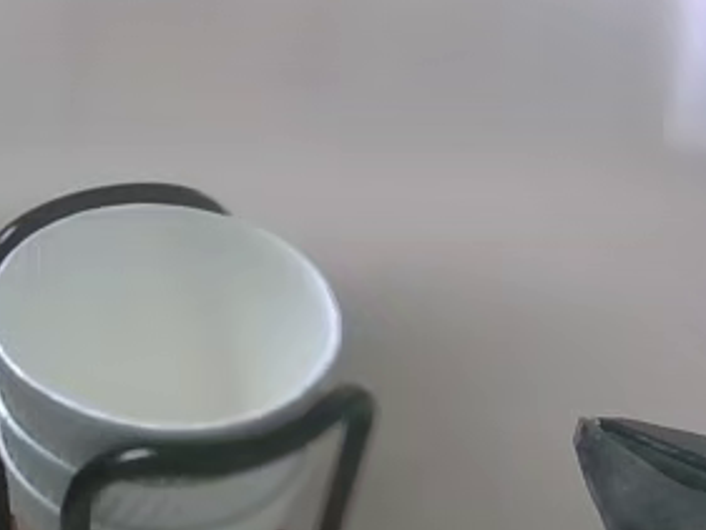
1. From point x=146, y=526, how far is point x=260, y=468? I need it in inches. Tell me briefly.
Point x=146, y=526 and point x=260, y=468 are 1.0 inches apart.
2. In this picture, how far from the camera is point x=260, y=468? I need it in inches. Tell me briefly.
In camera coordinates, point x=260, y=468 has a depth of 7.5 inches.
3. Which has the larger depth value, point x=242, y=267 or point x=146, y=526? Tell me briefly.
Between point x=242, y=267 and point x=146, y=526, the greater distance from the camera belongs to point x=242, y=267.
4. What's the straight distance from point x=242, y=267 over to point x=244, y=443? I need it in inches. Tell me briefly.
Measured point to point, point x=242, y=267 and point x=244, y=443 are 1.9 inches apart.
5. Is the separation between point x=189, y=357 and the camera under 20 inches?
Yes.
6. Which is the more distant of point x=702, y=488 and point x=307, y=355? Tell me briefly.
Of point x=702, y=488 and point x=307, y=355, the one farther from the camera is point x=307, y=355.
7. Depth reading at point x=244, y=443? I need it in inches. Tell me briefly.
The distance from the camera to point x=244, y=443 is 7.3 inches.
8. Could you tell me how far apart point x=307, y=355 and point x=702, y=488 really are? I need it in inches. Tell me briefly.
The distance of point x=307, y=355 from point x=702, y=488 is about 5.0 inches.
